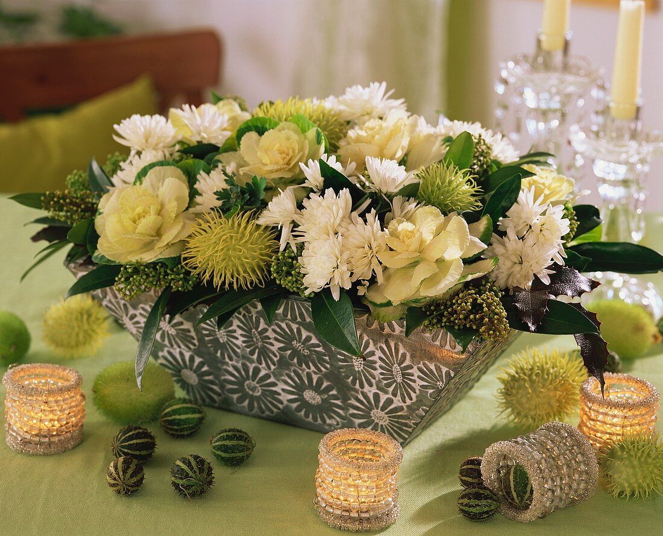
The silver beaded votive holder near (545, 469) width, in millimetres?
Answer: 54 millimetres
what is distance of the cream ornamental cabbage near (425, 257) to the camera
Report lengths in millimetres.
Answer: 760 millimetres
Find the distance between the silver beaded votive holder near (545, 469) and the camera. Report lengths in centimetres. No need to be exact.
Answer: 77 centimetres
